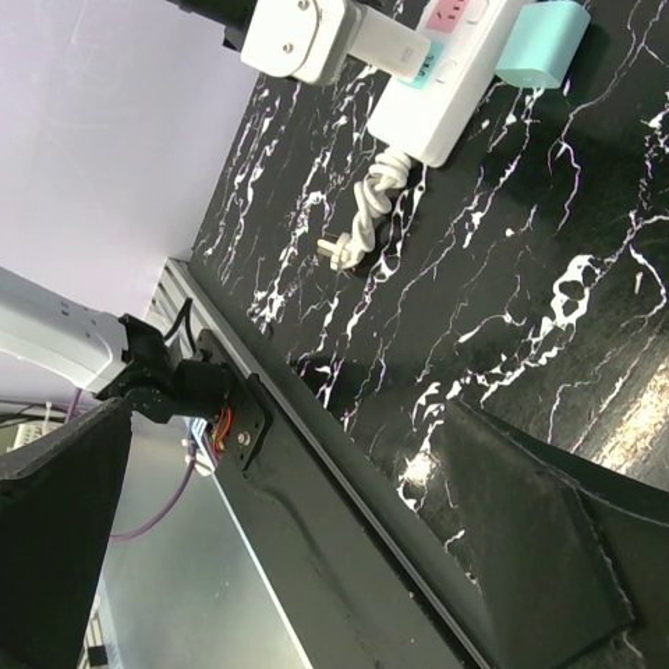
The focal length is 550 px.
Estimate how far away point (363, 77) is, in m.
0.52
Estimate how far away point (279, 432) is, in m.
0.53
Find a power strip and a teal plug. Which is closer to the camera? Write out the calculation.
Power strip: pixel (420, 117), depth ≈ 40.3 cm
Teal plug: pixel (547, 34), depth ≈ 33.0 cm
Depths: 33.0 < 40.3
Closer to the camera: teal plug
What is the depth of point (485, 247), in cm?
37.2
